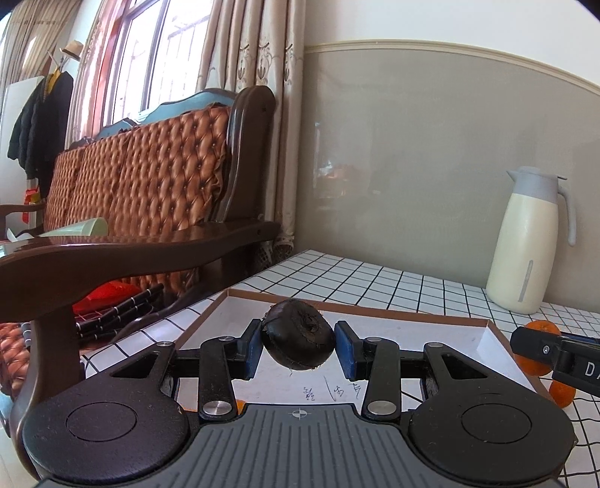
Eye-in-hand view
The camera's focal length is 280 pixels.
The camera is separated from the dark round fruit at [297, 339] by 0.132 m.
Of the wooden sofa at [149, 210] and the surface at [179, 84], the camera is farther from the surface at [179, 84].
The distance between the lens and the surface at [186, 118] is 0.624 m.
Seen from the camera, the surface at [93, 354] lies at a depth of 0.232 m.
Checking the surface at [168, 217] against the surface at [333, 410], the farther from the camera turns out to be the surface at [168, 217].
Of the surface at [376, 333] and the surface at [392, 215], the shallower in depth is the surface at [376, 333].
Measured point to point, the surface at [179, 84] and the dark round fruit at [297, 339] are 1.347 m apart.
